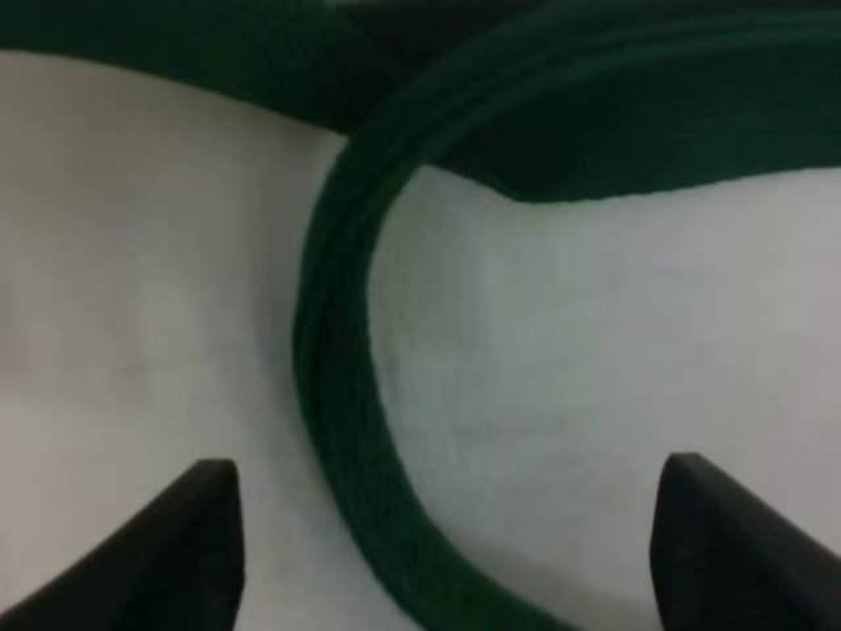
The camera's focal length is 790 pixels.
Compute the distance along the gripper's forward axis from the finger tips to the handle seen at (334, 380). Approx. 44 mm.
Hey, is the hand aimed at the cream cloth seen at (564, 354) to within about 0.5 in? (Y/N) N
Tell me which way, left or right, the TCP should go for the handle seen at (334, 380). The answer is left.
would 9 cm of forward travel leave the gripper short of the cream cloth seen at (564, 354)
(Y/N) N
